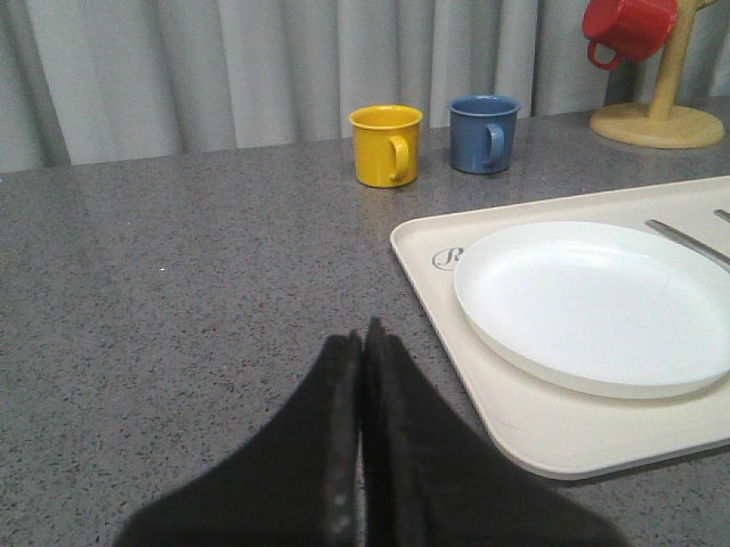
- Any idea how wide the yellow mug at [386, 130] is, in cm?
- Roughly 6.5 centimeters
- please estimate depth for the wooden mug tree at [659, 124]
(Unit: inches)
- Roughly 27.5 inches
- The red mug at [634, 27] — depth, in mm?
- Roughly 618 millimeters
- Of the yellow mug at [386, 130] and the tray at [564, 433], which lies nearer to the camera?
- The tray
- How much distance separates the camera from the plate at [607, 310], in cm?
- Roughly 38.3 centimeters
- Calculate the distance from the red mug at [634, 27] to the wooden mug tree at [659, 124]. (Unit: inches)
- Roughly 5.5 inches
